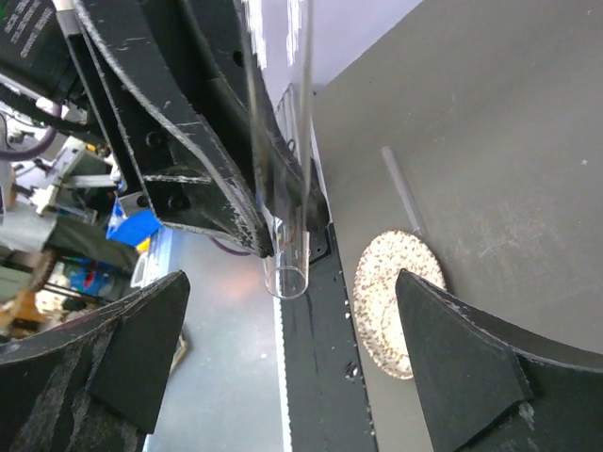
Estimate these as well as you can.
Estimate the distance between the camera and the point at (x=518, y=368). Roughly is fine. Answer in a sentence. The z-distance from the camera to the point at (x=518, y=368) is 7 cm.
From the camera's point of view, which is nearer: the point at (x=100, y=245) or the point at (x=334, y=296)? Answer in a sentence. Looking at the point at (x=100, y=245) and the point at (x=334, y=296), the camera sits closer to the point at (x=334, y=296).
Order the point at (x=177, y=331) and the point at (x=575, y=336) by distance to the camera: which is closest? Answer in a sentence. Between the point at (x=177, y=331) and the point at (x=575, y=336), the lens is nearest to the point at (x=177, y=331).
Estimate depth: the point at (x=417, y=234). Roughly is fine. Answer in a sentence. Seen from the camera, the point at (x=417, y=234) lies at a depth of 43 cm.
What is the depth value of the point at (x=70, y=185)? Roughly is fine. Answer in a sentence. The camera's distance to the point at (x=70, y=185) comes out to 293 cm.
